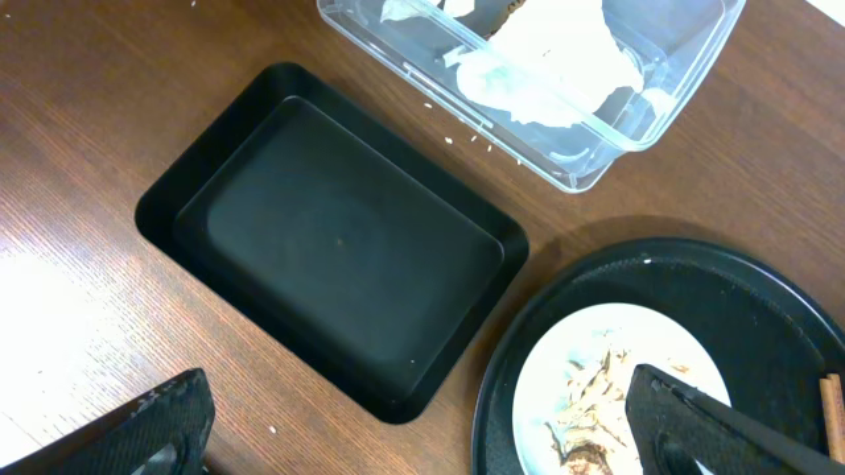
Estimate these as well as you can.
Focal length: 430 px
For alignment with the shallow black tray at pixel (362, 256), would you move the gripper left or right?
Left.

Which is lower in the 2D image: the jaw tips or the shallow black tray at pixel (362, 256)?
The jaw tips.

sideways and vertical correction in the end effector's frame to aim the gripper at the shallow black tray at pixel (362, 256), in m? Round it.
Left by 0.05 metres and down by 0.11 metres.

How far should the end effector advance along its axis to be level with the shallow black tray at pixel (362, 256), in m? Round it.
0.26 metres.

